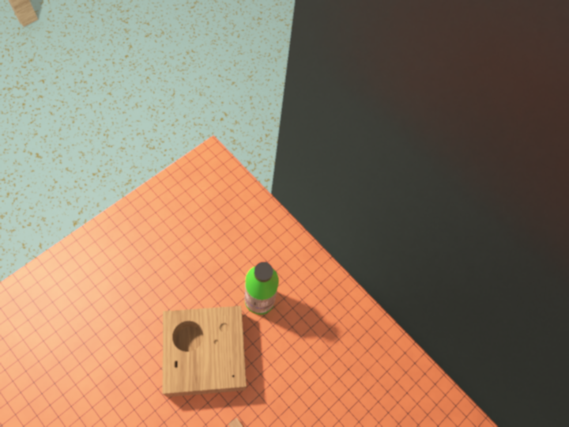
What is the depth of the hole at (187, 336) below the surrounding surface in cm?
4.2 centimeters.

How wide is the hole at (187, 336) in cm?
5.2 centimeters.

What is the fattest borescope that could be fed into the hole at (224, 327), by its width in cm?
1.6 centimeters.

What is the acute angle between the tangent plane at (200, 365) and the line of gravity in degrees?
90°.

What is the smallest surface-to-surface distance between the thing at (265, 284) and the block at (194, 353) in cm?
1.3 centimeters.

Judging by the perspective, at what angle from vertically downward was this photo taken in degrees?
25°.

